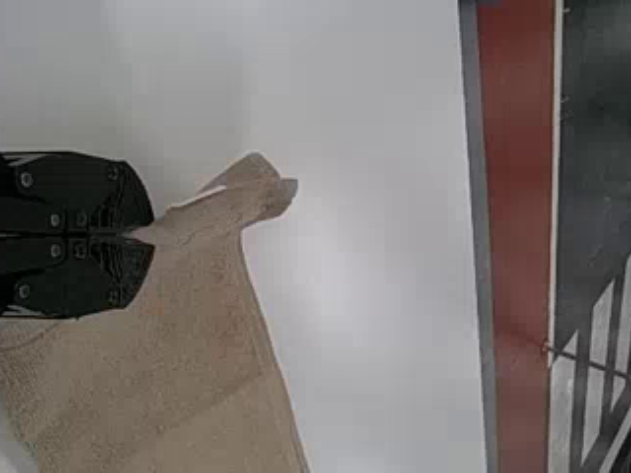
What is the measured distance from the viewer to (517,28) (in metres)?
2.205

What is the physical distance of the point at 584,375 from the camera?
13.267 ft

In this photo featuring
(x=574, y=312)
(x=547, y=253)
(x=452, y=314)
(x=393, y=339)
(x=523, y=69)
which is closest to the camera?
(x=393, y=339)

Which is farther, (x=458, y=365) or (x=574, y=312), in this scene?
(x=574, y=312)

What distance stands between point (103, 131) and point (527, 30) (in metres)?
2.600

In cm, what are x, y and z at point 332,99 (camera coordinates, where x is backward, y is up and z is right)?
(-34.7, 11.1, 1.3)

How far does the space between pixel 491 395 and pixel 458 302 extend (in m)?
2.597

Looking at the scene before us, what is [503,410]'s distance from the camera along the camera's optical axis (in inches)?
116.48

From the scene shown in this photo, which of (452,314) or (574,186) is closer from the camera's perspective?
(452,314)

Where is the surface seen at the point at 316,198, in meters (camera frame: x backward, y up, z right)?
(-0.356, 0.032, 0.000)

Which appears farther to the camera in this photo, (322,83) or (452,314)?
(452,314)

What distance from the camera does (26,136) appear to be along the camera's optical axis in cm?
21.1

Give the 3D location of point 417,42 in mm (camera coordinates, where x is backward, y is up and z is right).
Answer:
(-405, 183, 95)

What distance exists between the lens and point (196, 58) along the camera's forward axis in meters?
0.265

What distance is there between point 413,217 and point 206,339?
256 millimetres

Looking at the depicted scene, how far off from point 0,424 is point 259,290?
0.588 ft

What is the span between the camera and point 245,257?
31.9cm

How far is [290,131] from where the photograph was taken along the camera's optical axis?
1.069 ft

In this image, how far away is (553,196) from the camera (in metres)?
2.862

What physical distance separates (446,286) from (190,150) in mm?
367

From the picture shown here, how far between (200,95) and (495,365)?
2896 millimetres

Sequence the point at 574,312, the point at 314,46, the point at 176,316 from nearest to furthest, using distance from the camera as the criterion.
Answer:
the point at 176,316 < the point at 314,46 < the point at 574,312

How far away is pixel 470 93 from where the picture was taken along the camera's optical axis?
2023 mm
